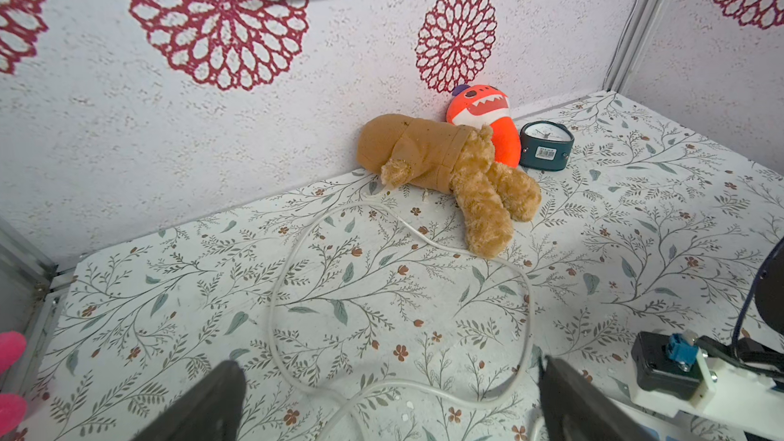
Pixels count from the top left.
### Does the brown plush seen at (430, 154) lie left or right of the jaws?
Right, I think.

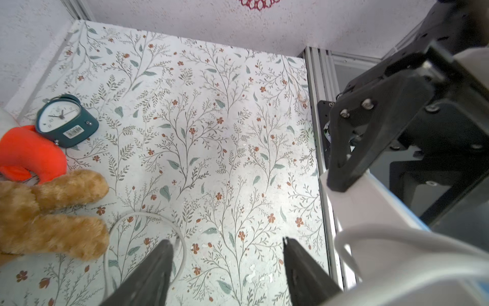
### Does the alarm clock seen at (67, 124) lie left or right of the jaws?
Left, I think.

